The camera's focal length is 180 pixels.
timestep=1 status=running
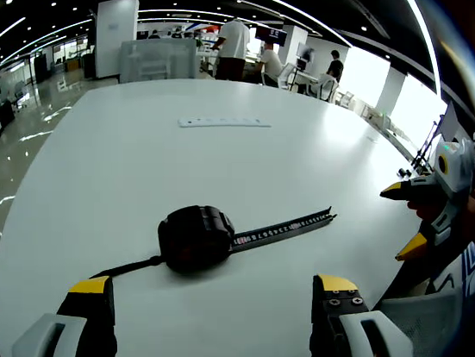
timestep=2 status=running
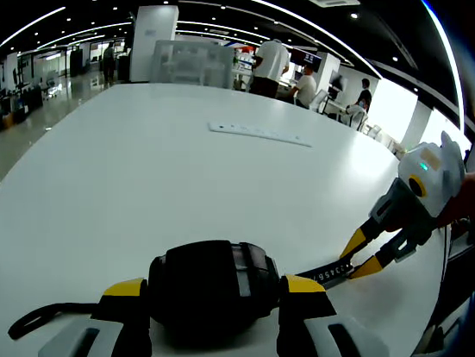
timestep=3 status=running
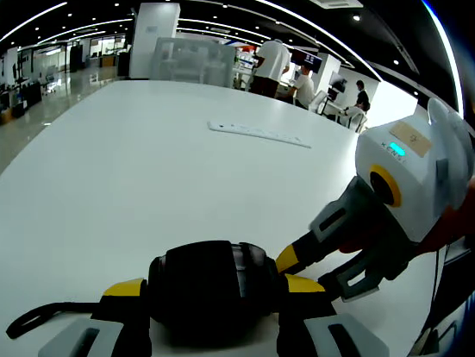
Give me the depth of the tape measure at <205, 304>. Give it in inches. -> About 2.5 inches.
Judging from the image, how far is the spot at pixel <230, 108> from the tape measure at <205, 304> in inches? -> Roughly 22.9 inches.
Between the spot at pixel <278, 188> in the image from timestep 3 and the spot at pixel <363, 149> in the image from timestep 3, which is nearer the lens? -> The spot at pixel <363, 149> in the image from timestep 3 is closest.
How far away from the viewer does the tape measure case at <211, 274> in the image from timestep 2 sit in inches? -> Maybe 2.9 inches.
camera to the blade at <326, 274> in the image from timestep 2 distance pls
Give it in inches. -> Somewhere near 6.7 inches.
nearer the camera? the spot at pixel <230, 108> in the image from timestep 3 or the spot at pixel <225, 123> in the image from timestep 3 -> The spot at pixel <225, 123> in the image from timestep 3, by the look of it.
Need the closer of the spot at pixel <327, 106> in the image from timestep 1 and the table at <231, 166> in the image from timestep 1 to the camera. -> Should be the table at <231, 166> in the image from timestep 1.
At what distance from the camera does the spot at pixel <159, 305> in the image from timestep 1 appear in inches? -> I'd estimate 6.4 inches.
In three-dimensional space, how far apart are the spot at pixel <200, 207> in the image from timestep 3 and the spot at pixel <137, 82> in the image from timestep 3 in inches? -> That's roughly 29.6 inches.
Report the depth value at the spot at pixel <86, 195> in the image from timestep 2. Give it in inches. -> Close to 7.0 inches.
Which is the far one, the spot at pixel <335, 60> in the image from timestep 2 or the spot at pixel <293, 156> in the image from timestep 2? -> The spot at pixel <335, 60> in the image from timestep 2 is further away.
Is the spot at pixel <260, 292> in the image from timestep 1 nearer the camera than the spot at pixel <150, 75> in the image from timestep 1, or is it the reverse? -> The spot at pixel <260, 292> in the image from timestep 1 is closer to the camera.
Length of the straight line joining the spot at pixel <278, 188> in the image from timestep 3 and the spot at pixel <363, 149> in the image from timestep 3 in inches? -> approx 8.0 inches
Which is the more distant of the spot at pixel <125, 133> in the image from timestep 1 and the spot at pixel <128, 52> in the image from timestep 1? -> Probably the spot at pixel <128, 52> in the image from timestep 1.
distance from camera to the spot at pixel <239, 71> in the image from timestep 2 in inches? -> 111.7 inches or so.
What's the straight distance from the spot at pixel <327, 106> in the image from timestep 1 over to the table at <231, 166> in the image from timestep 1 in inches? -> About 46.4 inches.
